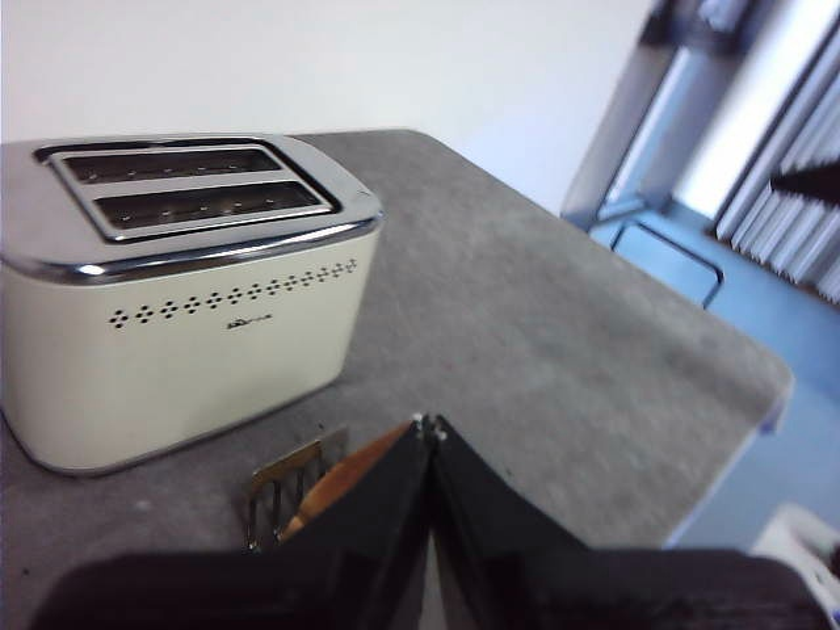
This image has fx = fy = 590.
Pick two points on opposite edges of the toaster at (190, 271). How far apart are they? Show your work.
True size ≈ 22.3 cm
Edge pixels: (188, 135), (193, 438)
Apparent size = √((193 − 188)² + (438 − 135)²) = 303 px
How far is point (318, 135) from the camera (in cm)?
98.9
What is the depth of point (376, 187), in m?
0.89
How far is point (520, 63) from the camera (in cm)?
127.4
